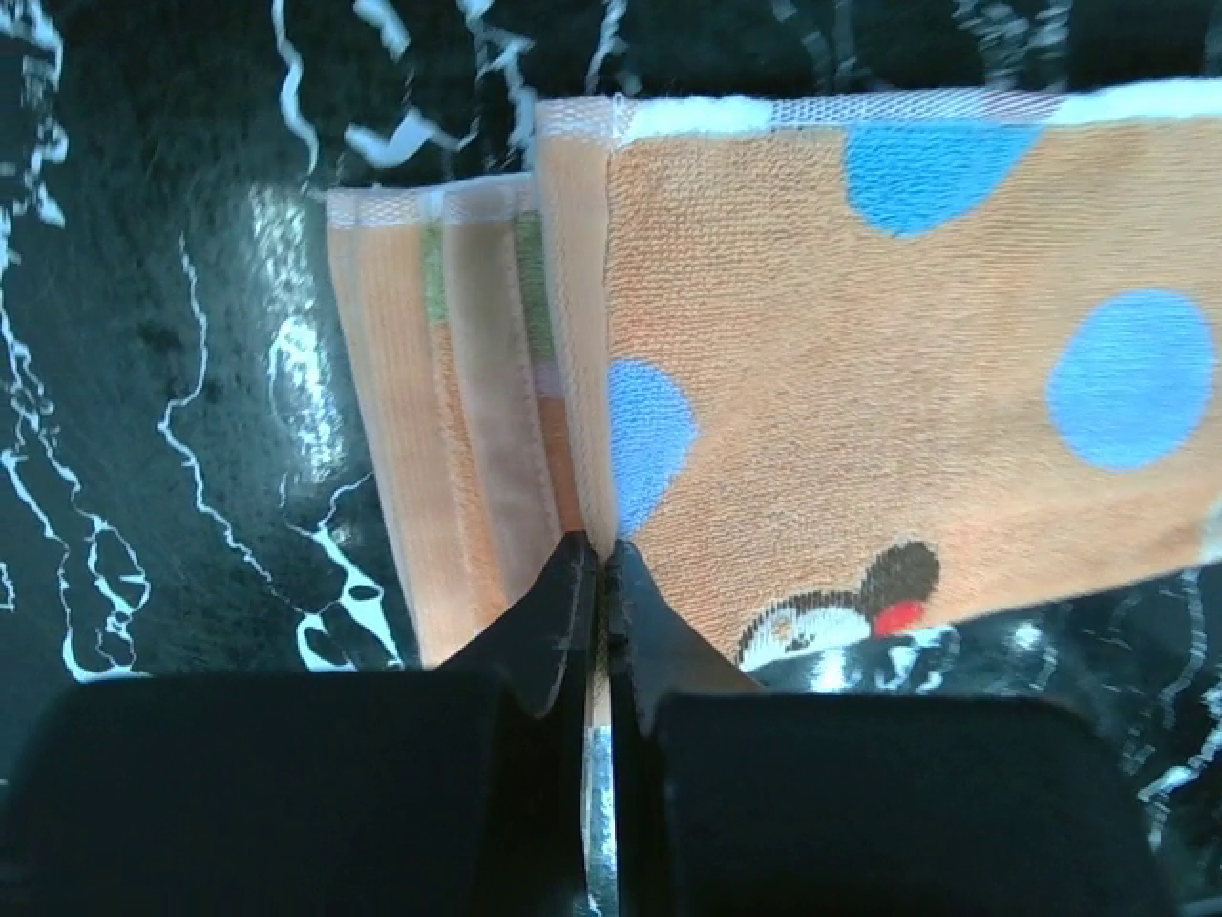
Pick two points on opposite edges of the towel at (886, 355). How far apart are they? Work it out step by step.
Actual span ~ 12.4 cm
Opposite edges: (878, 94), (895, 632)
Span in the image = sqrt((895 - 878)**2 + (632 - 94)**2) = 538 px
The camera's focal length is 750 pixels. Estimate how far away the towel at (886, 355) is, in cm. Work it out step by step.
Depth = focal length * actual span / span in the image = 750 * 12.4 / 538 = 17.3 cm
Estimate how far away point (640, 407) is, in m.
0.152
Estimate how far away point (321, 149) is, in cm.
14.5
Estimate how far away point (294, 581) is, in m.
0.184
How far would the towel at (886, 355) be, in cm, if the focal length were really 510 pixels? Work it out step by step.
Depth = focal length * actual span / span in the image = 510 * 12.4 / 538 = 11.8 cm
